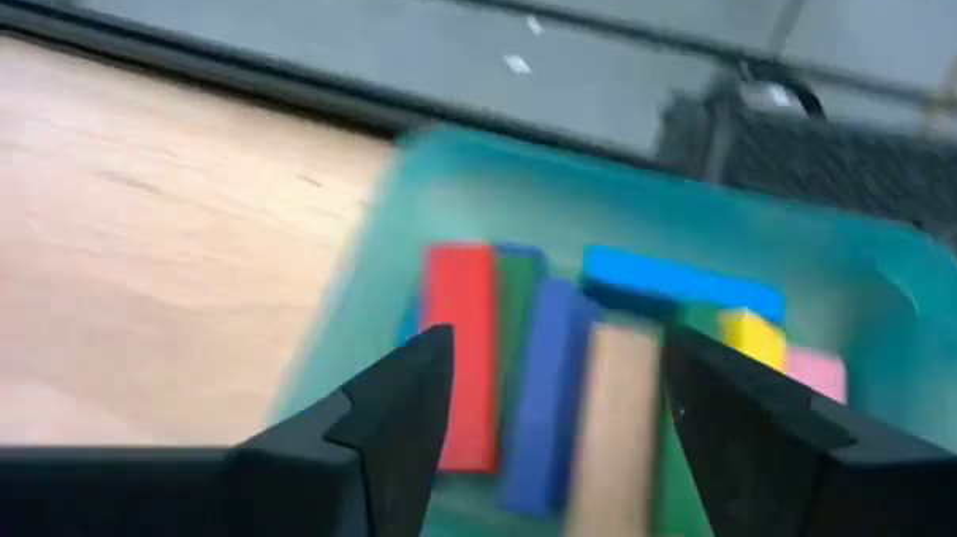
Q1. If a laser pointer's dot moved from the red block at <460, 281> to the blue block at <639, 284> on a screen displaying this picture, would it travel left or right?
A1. right

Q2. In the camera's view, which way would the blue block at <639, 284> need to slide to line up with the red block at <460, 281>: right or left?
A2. left

